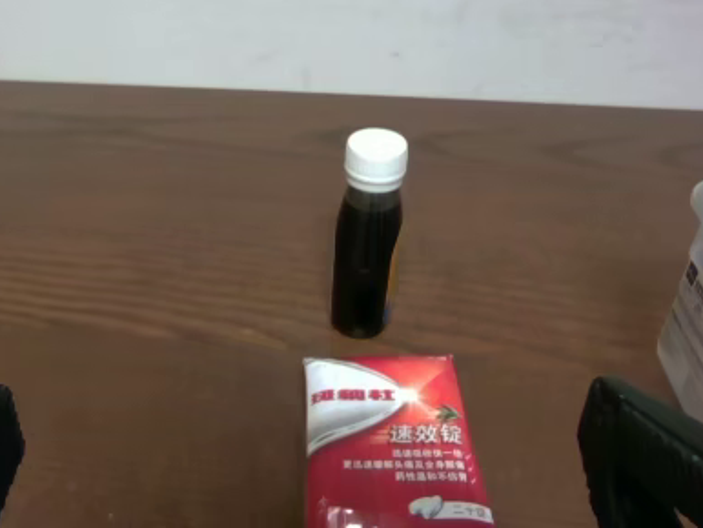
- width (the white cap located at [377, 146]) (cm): 2.8
